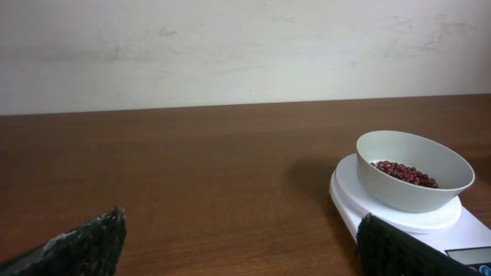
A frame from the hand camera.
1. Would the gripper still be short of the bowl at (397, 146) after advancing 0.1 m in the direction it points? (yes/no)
Yes.
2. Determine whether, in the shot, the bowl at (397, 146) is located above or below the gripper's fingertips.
In the shot, the bowl at (397, 146) is above the gripper's fingertips.
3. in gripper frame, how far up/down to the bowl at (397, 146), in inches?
The up/down move of the end effector in its own frame that lines it up with the bowl at (397, 146) is 3.5 in down.
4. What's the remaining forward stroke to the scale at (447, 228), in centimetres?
The approach-axis offset between the TCP and the scale at (447, 228) is 13.2 cm.
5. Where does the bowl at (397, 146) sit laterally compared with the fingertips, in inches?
I need to move sideways to line up with the bowl at (397, 146), and the move is 8.3 in right.
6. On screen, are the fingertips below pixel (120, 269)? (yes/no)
No.
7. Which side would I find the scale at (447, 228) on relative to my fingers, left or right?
To line up with the scale at (447, 228), the gripper must shift right.
